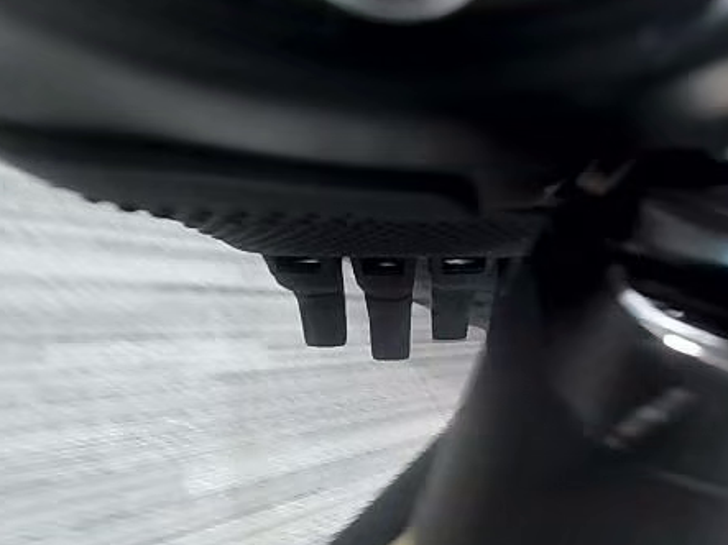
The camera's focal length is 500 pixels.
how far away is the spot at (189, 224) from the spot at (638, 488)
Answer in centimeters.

approximately 7.2 centimeters

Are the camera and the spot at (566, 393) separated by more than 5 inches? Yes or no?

no

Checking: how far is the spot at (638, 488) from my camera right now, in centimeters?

approximately 5.6 centimeters

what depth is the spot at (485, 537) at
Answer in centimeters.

approximately 7.4 centimeters

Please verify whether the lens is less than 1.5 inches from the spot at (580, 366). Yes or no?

no

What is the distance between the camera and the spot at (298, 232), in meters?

approximately 0.084 meters

